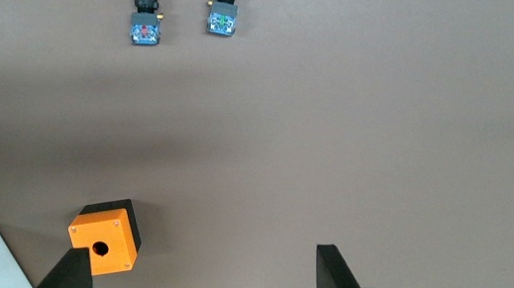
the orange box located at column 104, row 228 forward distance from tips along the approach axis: 33.6 centimeters
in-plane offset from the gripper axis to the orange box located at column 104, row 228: left: 15.3 centimeters; down: 13.4 centimeters
